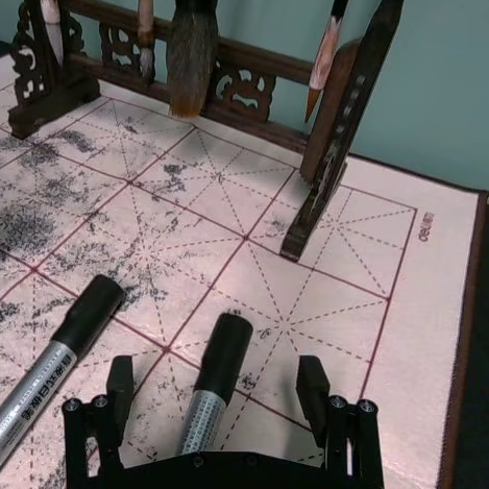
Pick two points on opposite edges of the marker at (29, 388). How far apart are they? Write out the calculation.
Physical span ≈ 1.6 cm
Endpoints: (20, 381), (47, 401)
Apparent span = sqrt((47 - 20)^2 + (401 - 381)^2) = 34 px
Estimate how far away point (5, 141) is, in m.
0.357
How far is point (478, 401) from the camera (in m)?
0.214
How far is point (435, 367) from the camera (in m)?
0.227
